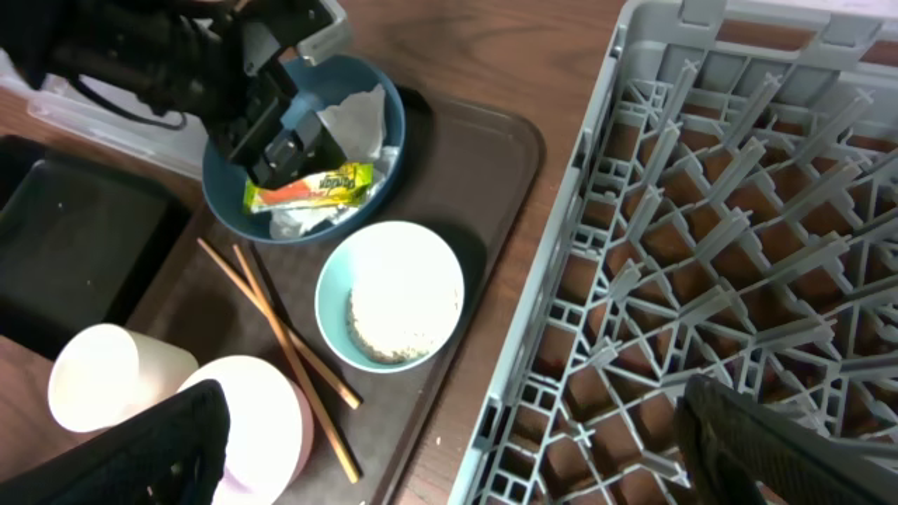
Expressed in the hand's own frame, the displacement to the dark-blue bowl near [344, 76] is 10.3 centimetres left, 4.1 centimetres up and 41.3 centimetres forward.
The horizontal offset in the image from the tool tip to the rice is 3.7 centimetres left.
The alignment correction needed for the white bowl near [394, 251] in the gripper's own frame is 4.4 centimetres left and 9.2 centimetres down.
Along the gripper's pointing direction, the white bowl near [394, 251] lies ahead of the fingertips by 28.2 centimetres.
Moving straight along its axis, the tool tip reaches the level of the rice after 25.7 centimetres.
